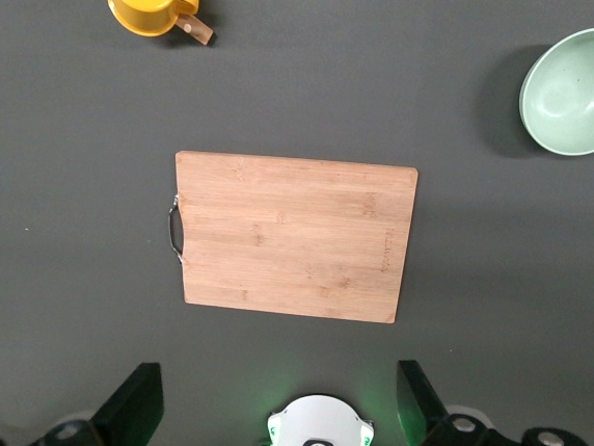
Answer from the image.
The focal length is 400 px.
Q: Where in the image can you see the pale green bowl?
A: (581, 90)
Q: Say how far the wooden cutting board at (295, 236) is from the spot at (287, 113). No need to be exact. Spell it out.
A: Seventeen centimetres
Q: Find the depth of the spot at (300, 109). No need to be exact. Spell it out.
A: Fifty-three centimetres
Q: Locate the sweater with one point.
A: Not visible
